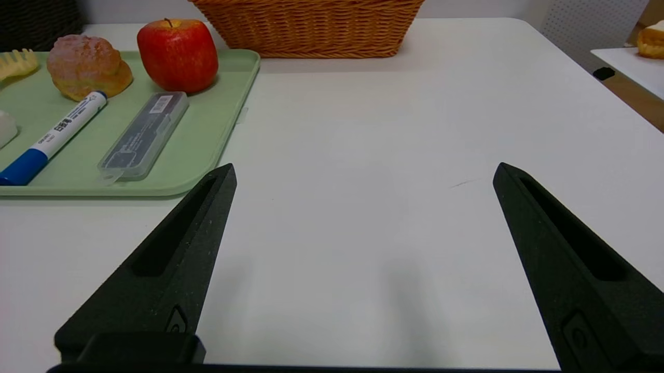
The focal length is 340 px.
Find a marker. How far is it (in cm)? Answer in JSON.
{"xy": [19, 172], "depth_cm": 26.3}
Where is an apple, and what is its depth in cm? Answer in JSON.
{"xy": [176, 44], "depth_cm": 33.3}
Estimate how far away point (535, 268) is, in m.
0.097
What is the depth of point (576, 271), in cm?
7.9
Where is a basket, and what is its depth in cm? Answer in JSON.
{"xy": [291, 29], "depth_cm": 41.3}
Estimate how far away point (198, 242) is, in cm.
9.2
